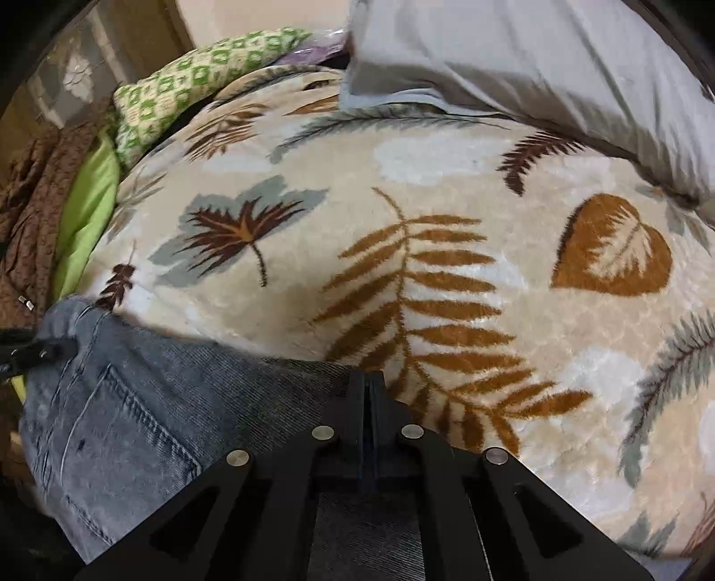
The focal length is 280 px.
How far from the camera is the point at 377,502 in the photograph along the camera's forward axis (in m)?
0.091

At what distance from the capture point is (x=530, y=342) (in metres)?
0.123

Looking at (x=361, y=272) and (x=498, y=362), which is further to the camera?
(x=361, y=272)

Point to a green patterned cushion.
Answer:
[188,94]

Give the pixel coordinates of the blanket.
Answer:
(402,268)

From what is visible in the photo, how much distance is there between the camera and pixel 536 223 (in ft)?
0.514

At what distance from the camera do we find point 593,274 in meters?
0.133

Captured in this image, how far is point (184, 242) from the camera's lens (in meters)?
0.196

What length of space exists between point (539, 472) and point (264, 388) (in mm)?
135

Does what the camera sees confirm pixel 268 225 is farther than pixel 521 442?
Yes

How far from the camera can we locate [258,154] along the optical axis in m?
0.245

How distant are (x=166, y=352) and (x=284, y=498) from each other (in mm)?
126

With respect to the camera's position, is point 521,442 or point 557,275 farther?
point 557,275

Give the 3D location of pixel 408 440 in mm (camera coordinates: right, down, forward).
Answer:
(14, 40, 74)

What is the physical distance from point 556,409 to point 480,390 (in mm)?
43

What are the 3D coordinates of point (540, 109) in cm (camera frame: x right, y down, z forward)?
(18.8, -20.7, 18.7)

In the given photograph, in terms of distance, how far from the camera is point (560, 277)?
0.137 metres

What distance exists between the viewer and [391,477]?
6.5 cm

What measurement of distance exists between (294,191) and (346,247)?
0.080m
